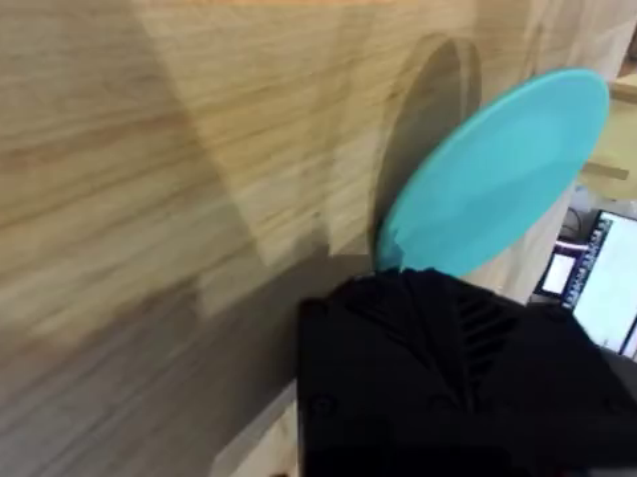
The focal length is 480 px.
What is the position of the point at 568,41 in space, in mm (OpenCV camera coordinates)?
(193, -153, 390)

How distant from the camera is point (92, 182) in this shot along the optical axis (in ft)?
0.257

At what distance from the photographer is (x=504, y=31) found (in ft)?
0.796

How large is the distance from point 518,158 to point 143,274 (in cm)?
16.3

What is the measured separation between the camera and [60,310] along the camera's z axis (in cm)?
8.1

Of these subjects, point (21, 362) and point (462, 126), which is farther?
point (462, 126)

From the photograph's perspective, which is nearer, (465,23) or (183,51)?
(183,51)

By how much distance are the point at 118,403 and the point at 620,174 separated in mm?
502

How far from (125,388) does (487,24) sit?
8.19 inches

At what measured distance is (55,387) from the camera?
0.086 metres

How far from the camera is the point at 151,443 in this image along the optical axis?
115mm

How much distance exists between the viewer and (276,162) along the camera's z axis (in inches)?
4.75

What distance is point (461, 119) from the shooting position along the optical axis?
23.4cm

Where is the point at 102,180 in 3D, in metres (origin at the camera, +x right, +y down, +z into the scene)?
(-0.037, -0.010, 0.080)

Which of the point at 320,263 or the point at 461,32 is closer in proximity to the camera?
the point at 320,263

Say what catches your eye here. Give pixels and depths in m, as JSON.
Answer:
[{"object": "teal plate", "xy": [500, 172], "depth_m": 0.203}]

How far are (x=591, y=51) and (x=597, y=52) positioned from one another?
54 millimetres

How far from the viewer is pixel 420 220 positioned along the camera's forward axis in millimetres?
196
